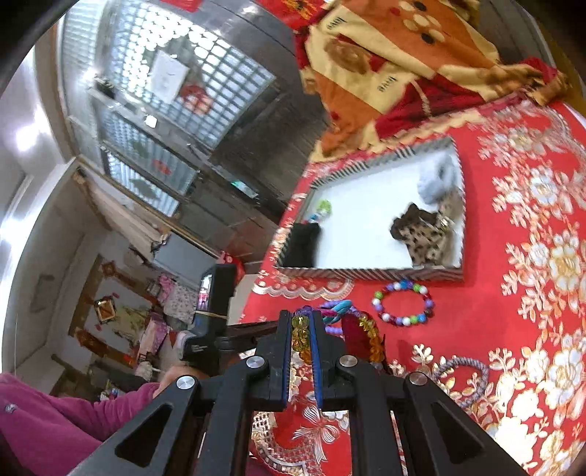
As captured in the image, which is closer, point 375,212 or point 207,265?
point 375,212

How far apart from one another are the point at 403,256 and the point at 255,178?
1.150 metres

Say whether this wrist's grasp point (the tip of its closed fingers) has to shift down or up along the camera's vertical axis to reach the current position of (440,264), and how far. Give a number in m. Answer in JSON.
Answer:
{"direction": "up", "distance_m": 0.031}

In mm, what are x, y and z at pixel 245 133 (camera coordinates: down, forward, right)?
(-600, 936, -239)

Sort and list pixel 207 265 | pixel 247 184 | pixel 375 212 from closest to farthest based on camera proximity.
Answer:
pixel 375 212 < pixel 247 184 < pixel 207 265

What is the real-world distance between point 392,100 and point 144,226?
331.6cm

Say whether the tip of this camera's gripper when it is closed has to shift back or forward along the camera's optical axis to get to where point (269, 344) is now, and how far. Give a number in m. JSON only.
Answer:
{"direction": "back", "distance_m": 0.036}

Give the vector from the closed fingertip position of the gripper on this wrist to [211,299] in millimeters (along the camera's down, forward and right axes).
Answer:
(6, 99, -91)

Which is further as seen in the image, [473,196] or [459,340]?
[473,196]

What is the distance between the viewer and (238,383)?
6.6 centimetres

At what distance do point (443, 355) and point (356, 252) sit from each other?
7.98 inches

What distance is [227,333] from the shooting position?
0.740ft

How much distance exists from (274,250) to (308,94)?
1.976 feet

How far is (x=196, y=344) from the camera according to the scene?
204mm

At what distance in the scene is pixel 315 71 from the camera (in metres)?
0.468

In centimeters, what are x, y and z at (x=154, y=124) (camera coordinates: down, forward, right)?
(-77.4, 93.1, -80.9)

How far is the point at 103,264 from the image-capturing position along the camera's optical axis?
166.49 inches

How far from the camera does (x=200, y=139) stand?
105.2cm

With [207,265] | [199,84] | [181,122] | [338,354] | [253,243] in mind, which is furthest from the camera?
[207,265]

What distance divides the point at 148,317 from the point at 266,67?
5643 mm

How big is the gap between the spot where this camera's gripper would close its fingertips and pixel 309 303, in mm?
237

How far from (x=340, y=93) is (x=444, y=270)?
535 millimetres

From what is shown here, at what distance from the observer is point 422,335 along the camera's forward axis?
20.5cm

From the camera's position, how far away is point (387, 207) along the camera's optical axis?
0.335 m

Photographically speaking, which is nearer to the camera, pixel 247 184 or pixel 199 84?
pixel 199 84

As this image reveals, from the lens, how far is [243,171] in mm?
1222

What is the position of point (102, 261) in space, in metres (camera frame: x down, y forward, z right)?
(0.040, 4.218, -4.928)
